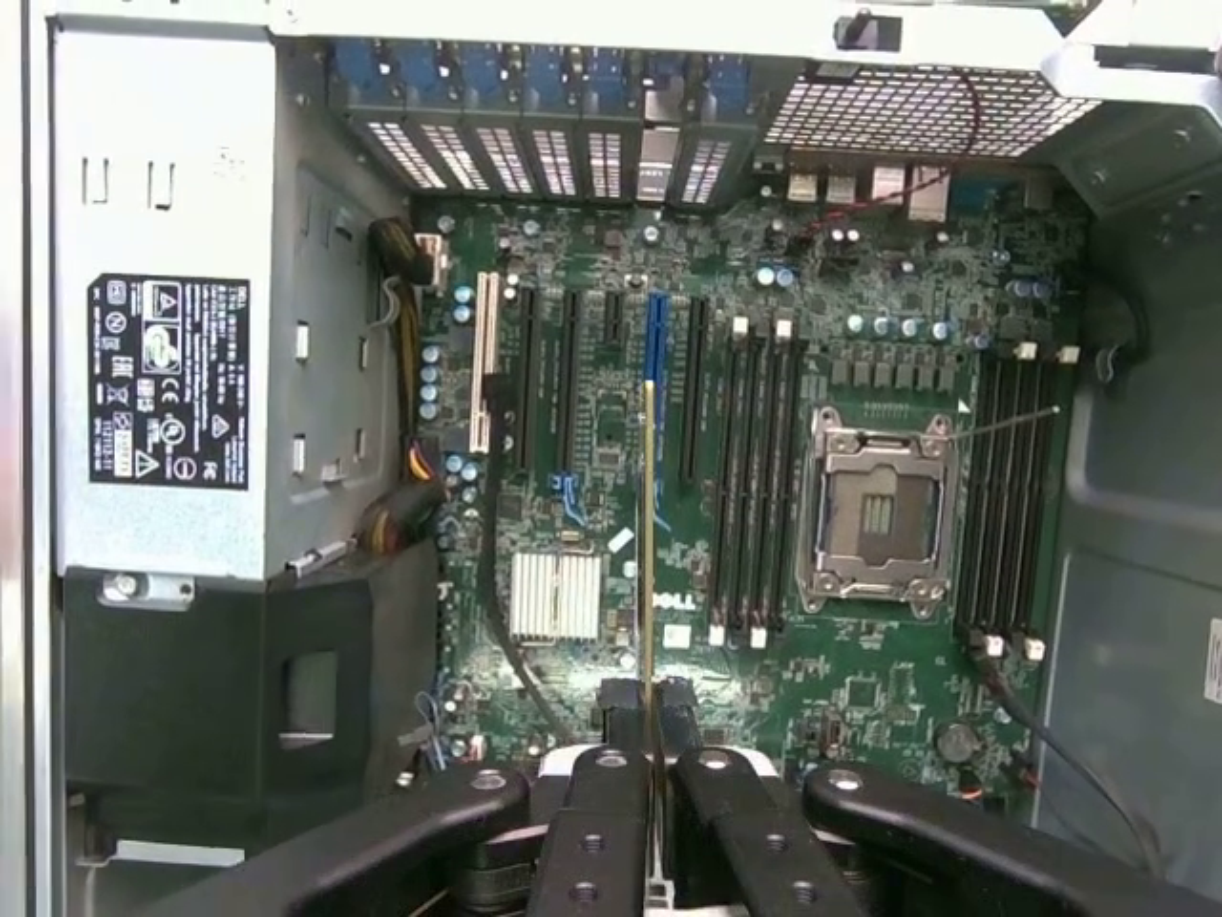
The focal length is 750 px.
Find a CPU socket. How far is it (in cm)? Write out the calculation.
Position in the image: (875, 524)
Edge pixels: (871, 599), (883, 433)
Apparent size = √((883 - 871)² + (599 - 433)²) = 166 px
Actual size ≈ 8.2 cm
Distance = focal length · actual size / apparent size = 750 · 8.2 / 166 = 37.0 cm
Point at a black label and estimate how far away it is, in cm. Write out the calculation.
Position in the image: (167, 335)
Edge pixels: (168, 277), (168, 484)
Apparent size = 484 - 277 = 207 px
Actual size ≈ 6.3 cm
Distance = focal length · actual size / apparent size = 750 · 6.3 / 207 = 22.8 cm
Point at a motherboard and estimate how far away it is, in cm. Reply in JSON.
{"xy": [860, 371], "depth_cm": 36.3}
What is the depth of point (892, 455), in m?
0.367
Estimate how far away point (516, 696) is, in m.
0.385
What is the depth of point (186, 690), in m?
0.236
